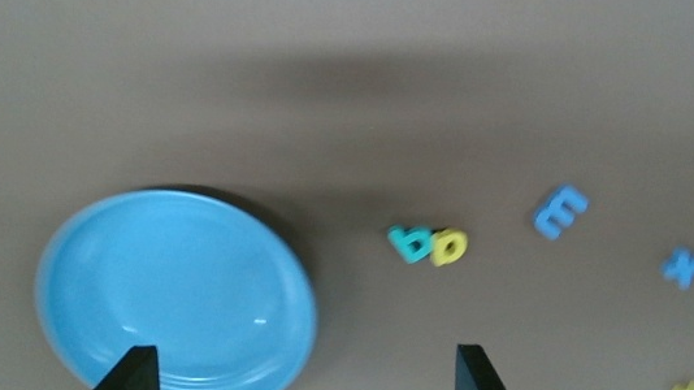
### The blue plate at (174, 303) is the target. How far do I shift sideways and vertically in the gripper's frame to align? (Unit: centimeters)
It's 11.7 cm to the left and 6.2 cm down in the gripper's frame.

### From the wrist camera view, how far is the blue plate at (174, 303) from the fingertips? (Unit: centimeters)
I estimate 25.3 cm.

